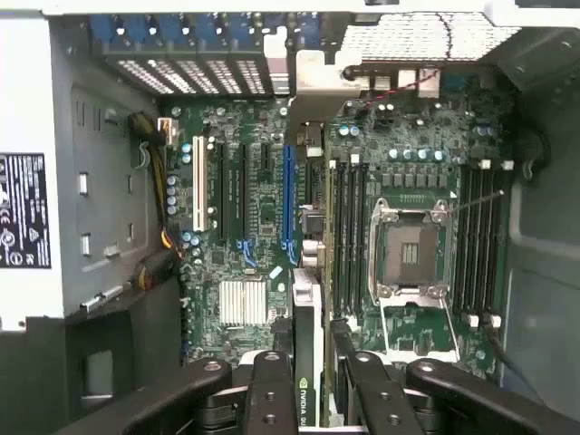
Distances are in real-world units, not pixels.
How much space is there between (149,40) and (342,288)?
0.835ft

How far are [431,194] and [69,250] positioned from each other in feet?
0.962

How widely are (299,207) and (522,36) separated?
20.6cm

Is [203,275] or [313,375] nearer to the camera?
[313,375]

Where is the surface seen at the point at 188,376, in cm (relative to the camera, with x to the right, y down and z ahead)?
(-2.6, 4.1, 9.3)

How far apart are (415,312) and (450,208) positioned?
0.339 feet

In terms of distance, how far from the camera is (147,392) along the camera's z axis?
3.38 inches

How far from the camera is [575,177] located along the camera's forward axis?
0.830 ft

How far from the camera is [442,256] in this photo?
338 mm

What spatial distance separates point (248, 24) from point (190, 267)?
22.1 centimetres

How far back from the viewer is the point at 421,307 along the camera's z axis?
33.7 centimetres

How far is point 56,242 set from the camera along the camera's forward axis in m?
0.198

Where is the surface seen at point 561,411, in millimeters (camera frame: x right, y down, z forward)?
(203, 141, 263)

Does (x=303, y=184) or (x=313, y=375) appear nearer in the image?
(x=313, y=375)

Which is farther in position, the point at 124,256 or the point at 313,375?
the point at 124,256

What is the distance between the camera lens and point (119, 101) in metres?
0.262

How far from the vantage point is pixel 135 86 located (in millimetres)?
284

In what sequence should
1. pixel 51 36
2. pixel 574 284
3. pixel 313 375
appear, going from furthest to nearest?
pixel 574 284
pixel 51 36
pixel 313 375

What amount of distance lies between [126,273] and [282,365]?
21.5 centimetres

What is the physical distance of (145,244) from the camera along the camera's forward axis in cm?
31.2

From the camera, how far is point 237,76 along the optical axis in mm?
269

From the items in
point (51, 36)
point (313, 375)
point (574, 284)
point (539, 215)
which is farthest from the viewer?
point (539, 215)

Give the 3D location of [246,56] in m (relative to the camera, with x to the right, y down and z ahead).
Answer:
(-0.028, -0.107, 0.229)
